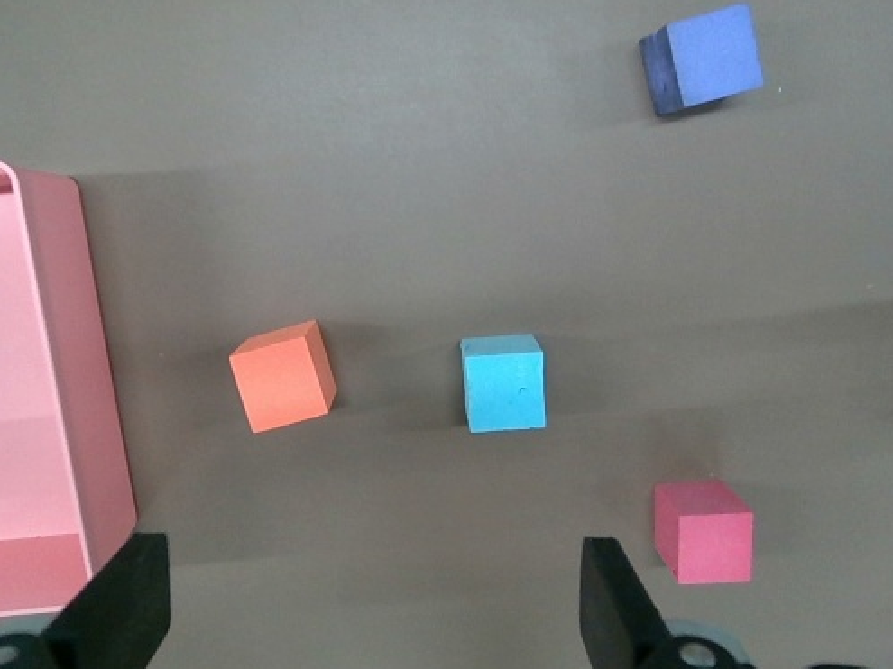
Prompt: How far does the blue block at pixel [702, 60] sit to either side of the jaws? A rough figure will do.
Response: right: 20 cm

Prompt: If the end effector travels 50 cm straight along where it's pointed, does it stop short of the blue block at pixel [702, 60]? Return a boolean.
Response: false

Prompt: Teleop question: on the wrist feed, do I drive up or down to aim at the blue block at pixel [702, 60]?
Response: up

